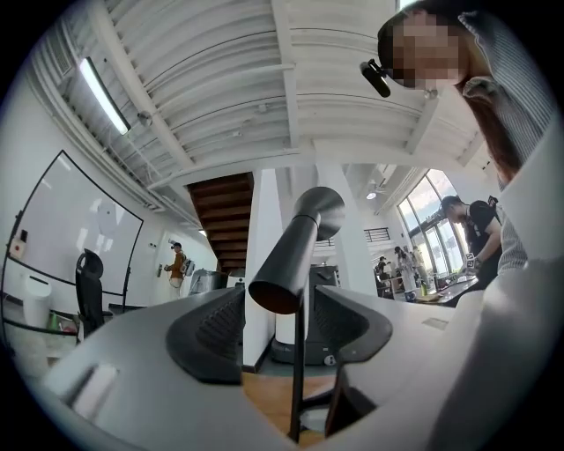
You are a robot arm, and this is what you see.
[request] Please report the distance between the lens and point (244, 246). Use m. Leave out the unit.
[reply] 2.83
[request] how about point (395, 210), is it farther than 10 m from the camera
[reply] No
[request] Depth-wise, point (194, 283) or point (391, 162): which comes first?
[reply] point (391, 162)
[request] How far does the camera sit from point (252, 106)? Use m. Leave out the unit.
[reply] 1.23
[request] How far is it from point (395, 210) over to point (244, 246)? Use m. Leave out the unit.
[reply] 8.73
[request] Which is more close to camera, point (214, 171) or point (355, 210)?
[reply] point (355, 210)
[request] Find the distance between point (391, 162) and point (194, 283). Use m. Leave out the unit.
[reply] 3.79
